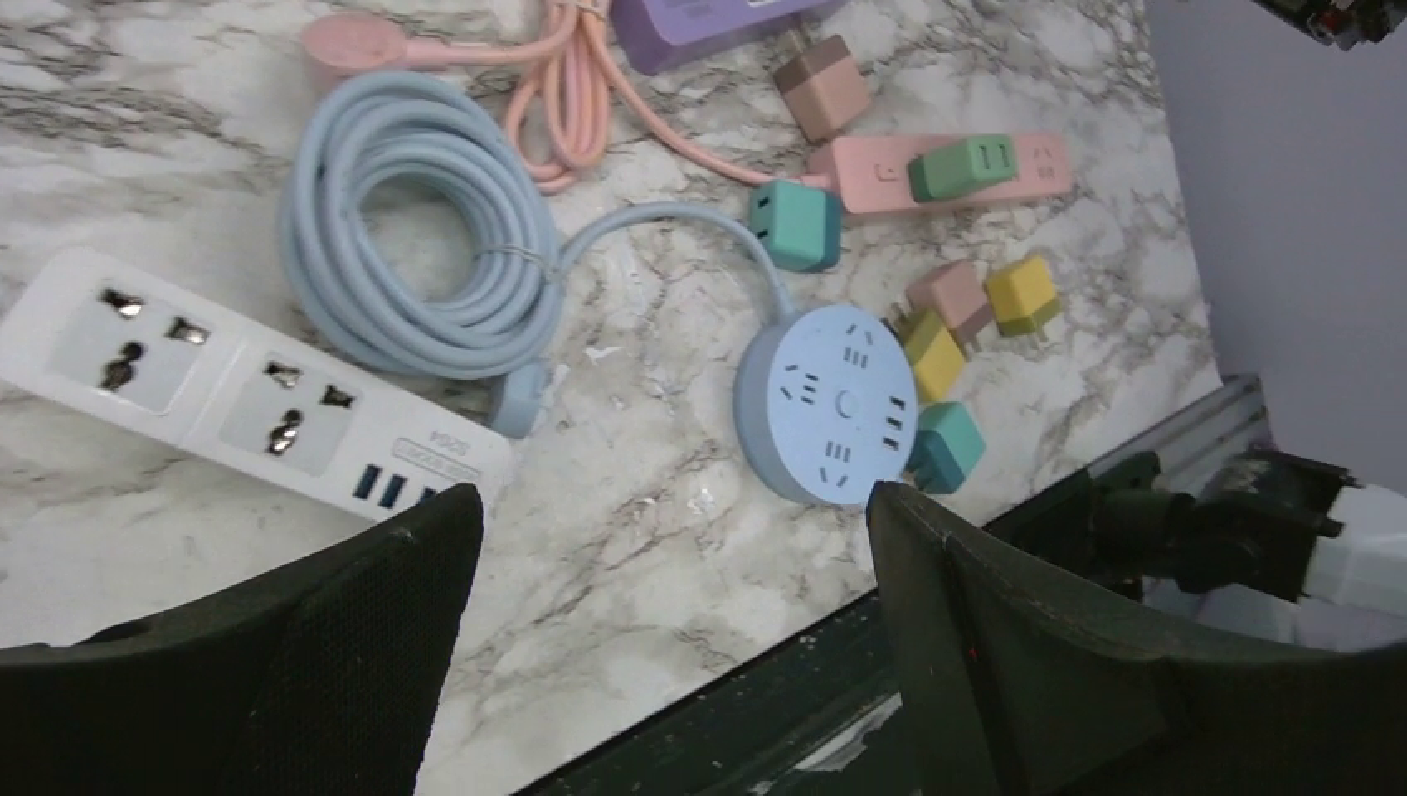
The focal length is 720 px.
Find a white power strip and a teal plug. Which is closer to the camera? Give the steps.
White power strip: at (120, 347), depth ≈ 22.5 cm
Teal plug: at (793, 211), depth ≈ 38.1 cm
Depths: 22.5 < 38.1
Closer: white power strip
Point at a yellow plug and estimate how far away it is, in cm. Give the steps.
Pixel: (929, 347)
Opposite edges: (921, 313), (946, 392)
Apparent size = √((946 − 921)² + (392 − 313)²) = 83 px
Physical size ≈ 5.1 cm
Distance from the camera = focal length × physical size / apparent size = 720 × 5.1 / 83 = 44.2 cm
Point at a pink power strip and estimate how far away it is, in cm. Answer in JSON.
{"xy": [856, 165], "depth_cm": 40.6}
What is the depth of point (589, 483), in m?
0.339
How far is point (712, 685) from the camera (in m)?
0.370
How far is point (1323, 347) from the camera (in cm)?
65.7
